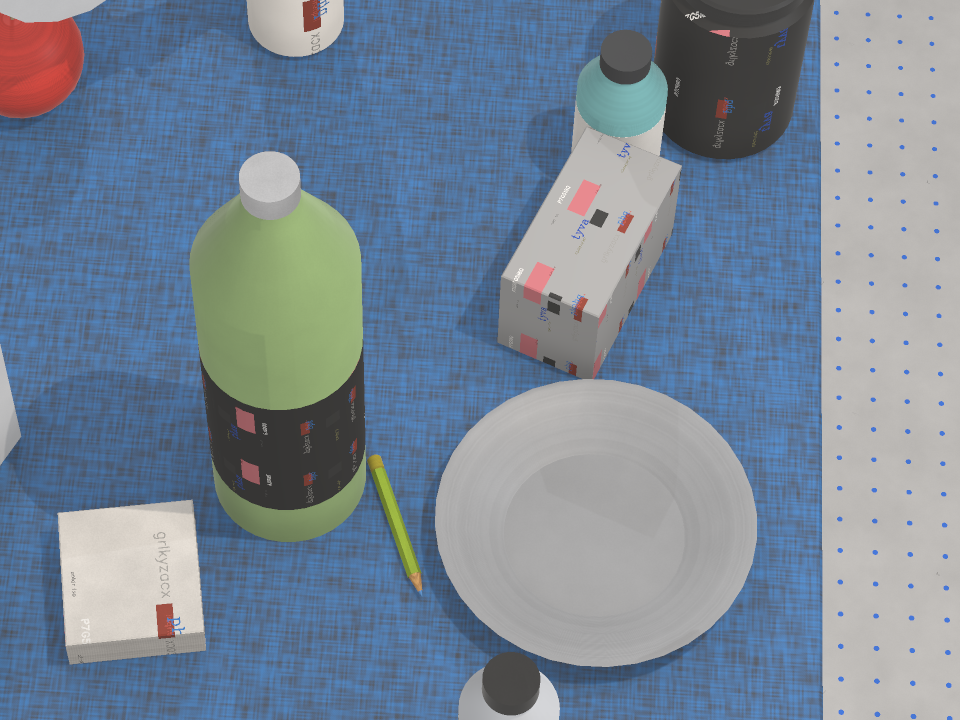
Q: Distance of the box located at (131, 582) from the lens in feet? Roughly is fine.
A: 6 feet
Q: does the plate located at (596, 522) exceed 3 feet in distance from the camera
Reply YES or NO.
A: YES
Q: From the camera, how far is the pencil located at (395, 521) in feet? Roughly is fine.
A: 6 feet
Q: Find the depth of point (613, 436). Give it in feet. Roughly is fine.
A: 6 feet
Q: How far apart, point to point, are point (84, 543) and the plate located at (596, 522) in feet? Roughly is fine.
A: 1 foot
